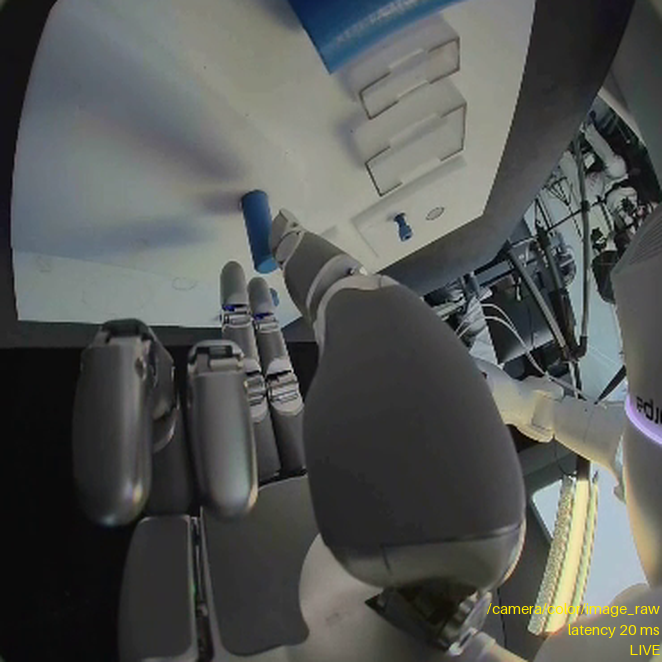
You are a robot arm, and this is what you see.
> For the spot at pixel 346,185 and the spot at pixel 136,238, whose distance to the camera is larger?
The spot at pixel 346,185.
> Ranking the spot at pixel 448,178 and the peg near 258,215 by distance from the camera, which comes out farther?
The spot at pixel 448,178.
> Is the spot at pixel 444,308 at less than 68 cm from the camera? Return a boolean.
False
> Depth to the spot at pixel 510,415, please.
40.4 cm.
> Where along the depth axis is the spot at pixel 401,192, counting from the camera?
19.3 cm.
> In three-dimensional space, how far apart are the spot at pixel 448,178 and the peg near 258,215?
17.0 cm.
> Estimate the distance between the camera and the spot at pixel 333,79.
9.3 cm.
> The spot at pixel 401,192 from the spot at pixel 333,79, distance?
11.7 cm.
